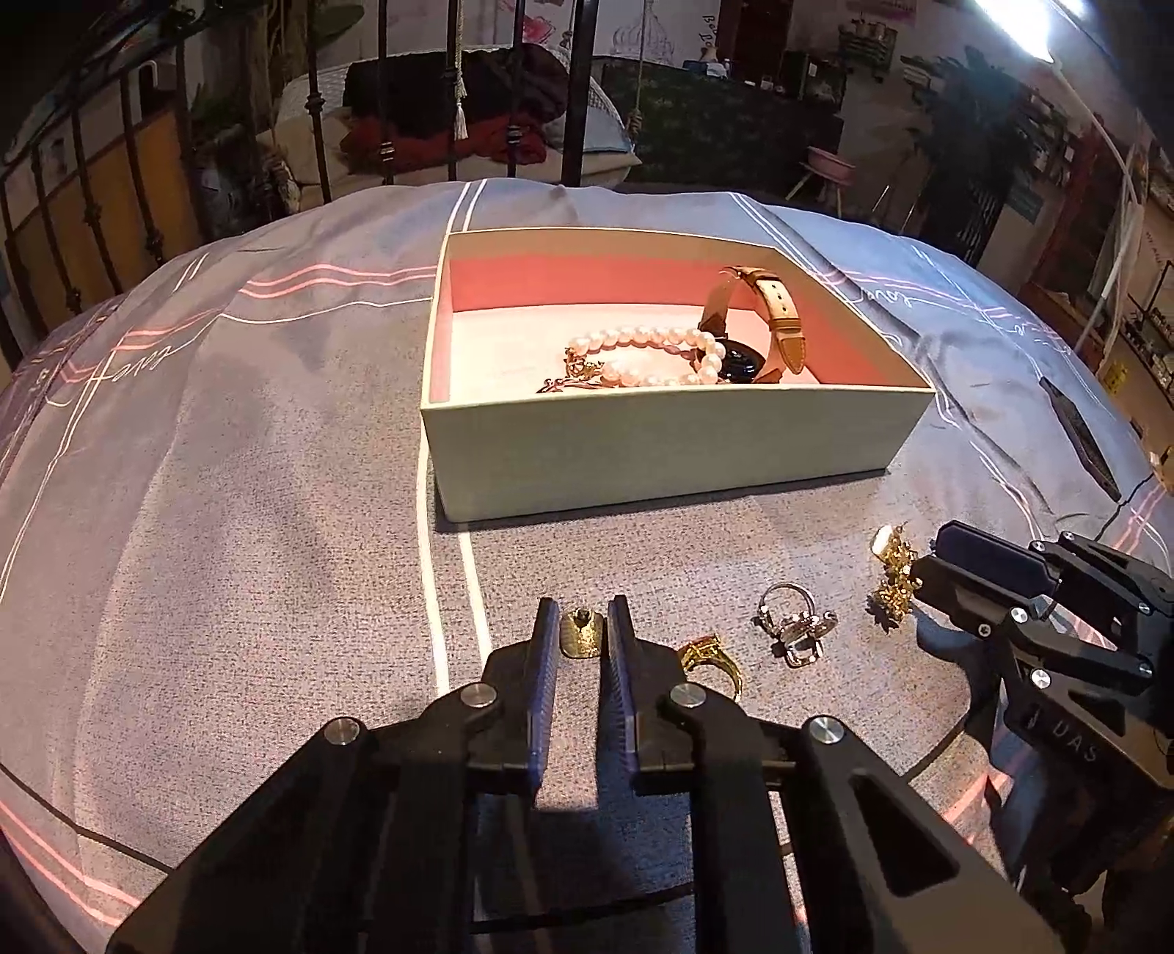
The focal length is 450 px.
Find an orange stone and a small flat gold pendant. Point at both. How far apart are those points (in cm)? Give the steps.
Orange stone: at (710, 655), depth: about 12.0 cm
Small flat gold pendant: at (582, 635), depth: about 12.1 cm
Offset in the image plane: about 3.7 cm
Depth offset = 12.1 - 12.0 = 0.1 cm
Straight-line distance = sqrt(offset in the image plane^2 + depth offset^2) = sqrt(3.7^2 + 0.1^2) = 3.7 cm
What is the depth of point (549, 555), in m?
0.139
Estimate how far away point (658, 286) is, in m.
0.244
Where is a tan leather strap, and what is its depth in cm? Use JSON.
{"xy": [778, 323], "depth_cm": 16.8}
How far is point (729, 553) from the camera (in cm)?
14.5
